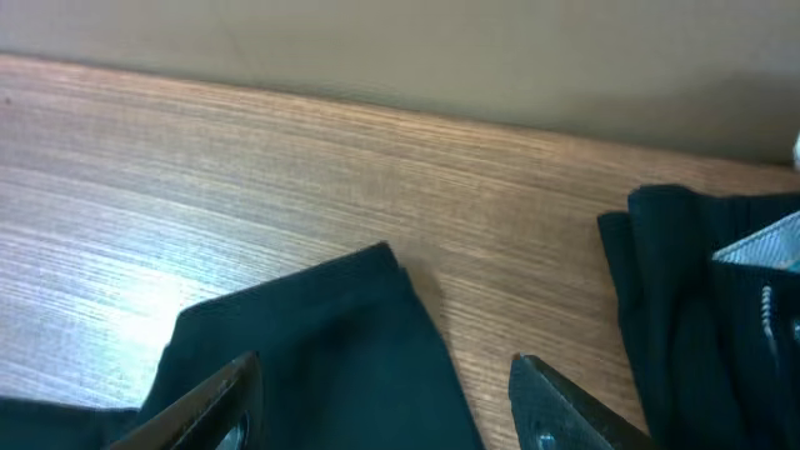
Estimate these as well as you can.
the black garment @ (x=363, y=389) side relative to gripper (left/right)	left
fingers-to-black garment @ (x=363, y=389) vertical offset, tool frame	down by 3.2 inches
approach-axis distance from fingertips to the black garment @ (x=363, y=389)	2.8 inches
